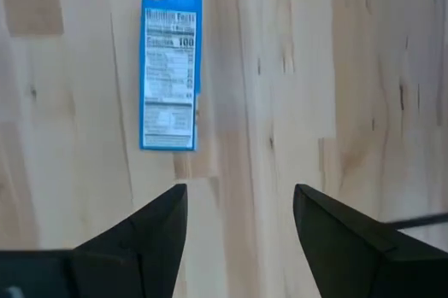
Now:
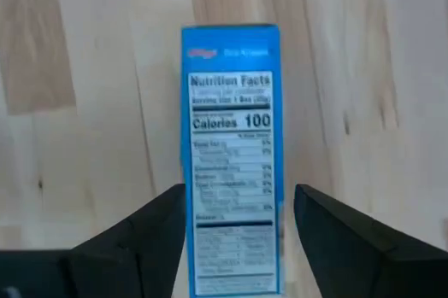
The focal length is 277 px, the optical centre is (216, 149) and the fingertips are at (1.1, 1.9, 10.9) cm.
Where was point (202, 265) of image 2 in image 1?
[147, 127]
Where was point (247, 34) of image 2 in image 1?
out of view
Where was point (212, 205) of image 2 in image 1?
[156, 91]
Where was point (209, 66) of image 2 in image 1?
[158, 4]
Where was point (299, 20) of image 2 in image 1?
out of view
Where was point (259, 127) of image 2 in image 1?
[186, 46]
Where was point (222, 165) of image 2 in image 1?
[163, 67]
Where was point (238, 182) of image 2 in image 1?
[172, 79]
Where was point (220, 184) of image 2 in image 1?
[161, 79]
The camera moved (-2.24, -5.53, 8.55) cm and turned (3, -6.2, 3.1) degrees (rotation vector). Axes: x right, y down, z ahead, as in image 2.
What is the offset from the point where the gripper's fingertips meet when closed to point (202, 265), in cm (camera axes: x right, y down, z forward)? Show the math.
In image 1: (147, 127)
Lens distortion: small
Corrected for the turn = (147, 127) rotated by (-3, 6.2, -3.1) degrees = (178, 145)
Parallax in y = 145 − 265 = -120 px
Pixels from centre = 145 − 149 = -4 px
Depth = (focal length × move down − pixels from centre × move ahead) / parallax = (277 × (-5.53) − (-4) × 8.55) / (-120) = (-1531.81 − (-34.2)) / (-120) = -1497.61 / (-120) = 12.5 cm
Right of the camera = (x − centre x) × depth / focal length = (202 − 216) × 12.5 / 277 = -0.6 cm
Down from the camera = (y − centre y) × depth / focal length = (265 − 149) × 12.5 / 277 = 5.2 cm
Offset = (right, down, depth) − fingertips = (-0.6, 5.2, 12.5) − (1.1, 1.9, 10.9) = (-1.7, 3.3, 1.6) cm
Between the fingers? no
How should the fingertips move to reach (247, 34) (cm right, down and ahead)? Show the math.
In image 1: out of view, so can't triangulate
Depth by eye ≈ 12.1 cm
Right of the camera = (x − centre x) × depth / focal length = (247 − 216) × 12.1 / 277 = 1.4 cm
Down from the camera = (y − centre y) × depth / focal length = (34 − 149) × 12.1 / 277 = -5.0 cm
Offset = (right, down, depth) − fingertips = (1.4, -5.0, 12.1) − (1.1, 1.9, 10.9) = (0.3, -6.9, 1.2) cm
Between the fingers? no
